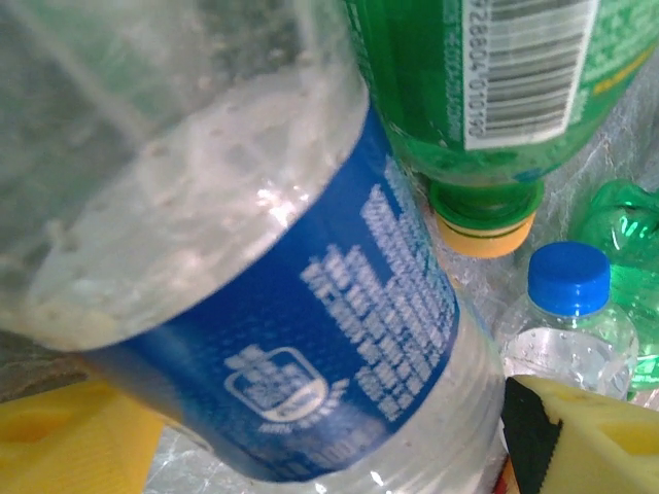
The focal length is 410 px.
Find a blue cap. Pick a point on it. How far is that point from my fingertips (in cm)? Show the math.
Where the fingertips would meet: at (329, 397), depth ~ 9.4 cm
Blue cap: at (568, 272), depth ~ 16.2 cm
Ahead = object depth - fingertip depth = 16.2 - 9.4 = 6.8 cm
Right of the fingertips ~ 9.8 cm
Down from the fingertips ~ -2.5 cm
Total distance = sqrt(ahead**2 + right**2 + down**2) = sqrt(6.8**2 + 9.8**2 + (-2.5)**2) = 12.2 cm
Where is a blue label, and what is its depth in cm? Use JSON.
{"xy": [299, 367], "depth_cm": 4.7}
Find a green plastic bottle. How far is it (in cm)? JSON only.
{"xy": [490, 90], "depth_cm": 6.1}
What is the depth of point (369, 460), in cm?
6.5
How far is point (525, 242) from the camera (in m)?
0.190
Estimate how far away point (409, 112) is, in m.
0.072
